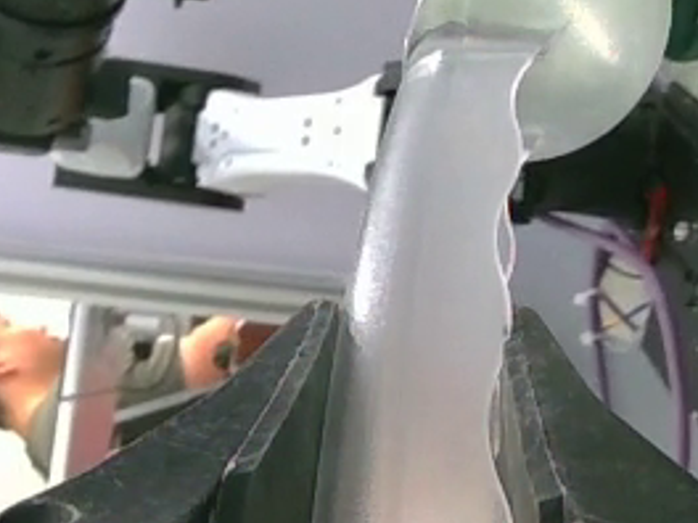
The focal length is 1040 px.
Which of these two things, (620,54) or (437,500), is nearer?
(437,500)

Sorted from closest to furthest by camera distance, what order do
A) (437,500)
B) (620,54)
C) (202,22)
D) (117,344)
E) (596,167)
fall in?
(437,500) → (620,54) → (596,167) → (202,22) → (117,344)

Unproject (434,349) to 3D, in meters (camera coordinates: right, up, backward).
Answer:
(0.011, -0.011, -0.131)

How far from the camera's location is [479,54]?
0.167 meters

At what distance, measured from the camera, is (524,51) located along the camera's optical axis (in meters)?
0.168

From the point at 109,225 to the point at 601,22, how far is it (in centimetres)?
70.8

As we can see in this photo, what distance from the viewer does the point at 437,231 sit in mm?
143

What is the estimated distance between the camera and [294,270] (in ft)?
2.893

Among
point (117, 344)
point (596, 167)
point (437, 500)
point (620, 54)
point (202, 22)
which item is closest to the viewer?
point (437, 500)

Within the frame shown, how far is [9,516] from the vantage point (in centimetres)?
7.7

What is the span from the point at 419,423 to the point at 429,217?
0.105ft

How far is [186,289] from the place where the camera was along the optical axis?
85.2 centimetres

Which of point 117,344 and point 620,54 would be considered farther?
point 117,344

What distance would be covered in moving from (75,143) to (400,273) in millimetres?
376

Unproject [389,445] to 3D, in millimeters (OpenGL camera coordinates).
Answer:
(5, -21, -124)

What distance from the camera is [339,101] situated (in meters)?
0.563

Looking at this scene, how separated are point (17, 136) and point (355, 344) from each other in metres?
0.331

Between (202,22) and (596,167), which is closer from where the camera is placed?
(596,167)

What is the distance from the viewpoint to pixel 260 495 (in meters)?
0.088

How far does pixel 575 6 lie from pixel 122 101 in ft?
1.484

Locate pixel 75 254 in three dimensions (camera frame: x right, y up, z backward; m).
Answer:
(-0.215, 0.006, -0.854)

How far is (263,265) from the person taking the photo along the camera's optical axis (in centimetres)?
87.8

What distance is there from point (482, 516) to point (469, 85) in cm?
7.1
